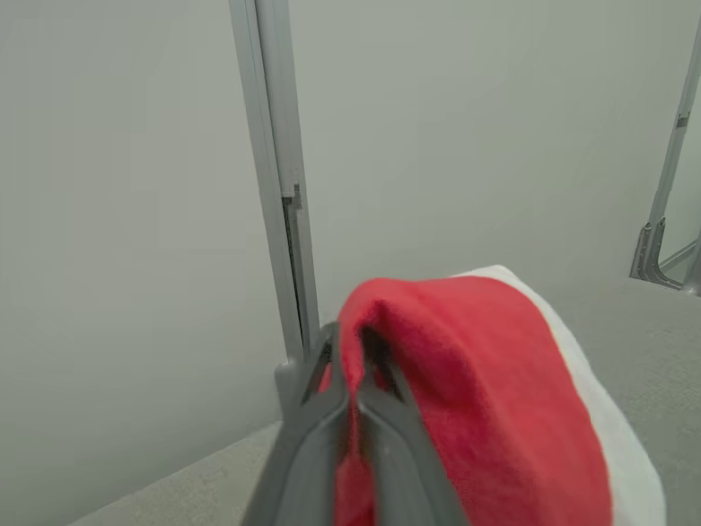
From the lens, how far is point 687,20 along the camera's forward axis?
0.90 metres

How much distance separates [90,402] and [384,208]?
0.47 meters

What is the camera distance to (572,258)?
3.285 ft

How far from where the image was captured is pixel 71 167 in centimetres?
44.1

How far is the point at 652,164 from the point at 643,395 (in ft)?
2.87

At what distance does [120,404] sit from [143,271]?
17.7 cm

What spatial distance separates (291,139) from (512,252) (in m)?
0.52

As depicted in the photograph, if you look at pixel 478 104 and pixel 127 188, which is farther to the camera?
pixel 478 104

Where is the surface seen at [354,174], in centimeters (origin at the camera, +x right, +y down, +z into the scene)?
(0.6, -12.5, 63.3)

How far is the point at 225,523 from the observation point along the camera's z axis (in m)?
0.30

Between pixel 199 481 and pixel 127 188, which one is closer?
pixel 199 481

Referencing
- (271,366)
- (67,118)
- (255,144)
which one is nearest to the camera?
(67,118)

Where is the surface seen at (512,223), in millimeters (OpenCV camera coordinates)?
(309, -75, 846)

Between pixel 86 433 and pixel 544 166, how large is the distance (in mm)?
844

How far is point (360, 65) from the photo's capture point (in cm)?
57.7

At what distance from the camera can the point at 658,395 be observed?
0.37 metres

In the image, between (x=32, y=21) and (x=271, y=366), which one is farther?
(x=271, y=366)

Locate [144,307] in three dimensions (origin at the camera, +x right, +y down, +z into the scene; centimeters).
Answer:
(-24.4, 5.3, 53.0)

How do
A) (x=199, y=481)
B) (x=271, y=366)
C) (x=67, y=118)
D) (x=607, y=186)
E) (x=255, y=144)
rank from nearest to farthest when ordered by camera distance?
(x=199, y=481) → (x=67, y=118) → (x=255, y=144) → (x=271, y=366) → (x=607, y=186)

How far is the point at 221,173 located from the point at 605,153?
79.5cm

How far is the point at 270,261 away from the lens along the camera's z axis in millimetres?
604

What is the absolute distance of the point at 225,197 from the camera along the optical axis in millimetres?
539

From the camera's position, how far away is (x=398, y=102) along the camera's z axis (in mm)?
623
